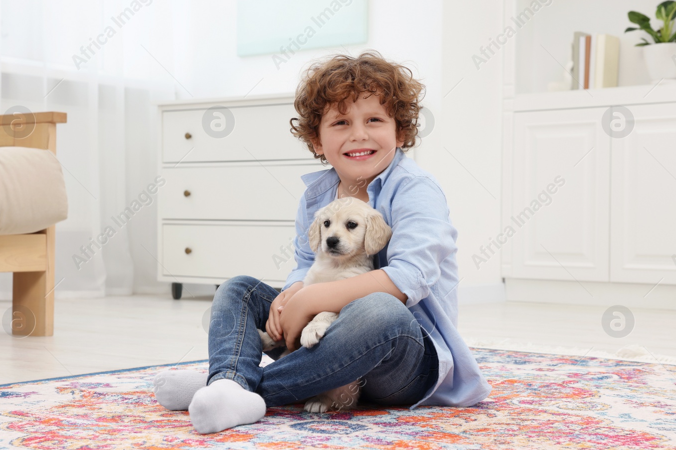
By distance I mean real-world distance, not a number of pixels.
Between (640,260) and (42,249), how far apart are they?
8.12ft

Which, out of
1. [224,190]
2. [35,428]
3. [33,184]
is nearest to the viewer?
[35,428]

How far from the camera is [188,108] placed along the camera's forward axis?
3.56 meters

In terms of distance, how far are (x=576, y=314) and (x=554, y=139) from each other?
2.90 ft

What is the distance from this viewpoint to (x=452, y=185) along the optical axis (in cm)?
345

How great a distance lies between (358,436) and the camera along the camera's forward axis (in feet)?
3.71

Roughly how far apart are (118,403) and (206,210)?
221 cm

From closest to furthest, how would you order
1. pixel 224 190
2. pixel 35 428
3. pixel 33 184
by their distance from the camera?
pixel 35 428 → pixel 33 184 → pixel 224 190

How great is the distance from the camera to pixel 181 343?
2.23 meters

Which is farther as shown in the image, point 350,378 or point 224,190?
point 224,190

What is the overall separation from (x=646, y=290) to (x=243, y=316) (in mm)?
2625

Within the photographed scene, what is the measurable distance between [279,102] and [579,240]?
148 cm

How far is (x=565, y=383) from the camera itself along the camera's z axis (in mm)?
1655

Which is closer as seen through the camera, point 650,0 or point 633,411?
point 633,411

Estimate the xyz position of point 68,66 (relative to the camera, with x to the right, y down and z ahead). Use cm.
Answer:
(-124, -73, 362)

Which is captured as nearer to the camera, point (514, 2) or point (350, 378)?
point (350, 378)

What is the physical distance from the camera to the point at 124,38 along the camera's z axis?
3.98 meters

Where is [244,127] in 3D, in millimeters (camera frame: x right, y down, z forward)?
(-402, -420, 3404)

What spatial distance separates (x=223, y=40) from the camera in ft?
13.6

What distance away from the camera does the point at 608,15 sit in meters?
3.99

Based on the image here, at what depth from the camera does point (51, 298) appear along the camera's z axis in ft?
7.83

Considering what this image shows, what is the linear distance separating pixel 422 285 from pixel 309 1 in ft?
9.22

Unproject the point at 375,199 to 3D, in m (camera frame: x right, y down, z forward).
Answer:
(0.07, -0.05, 1.39)
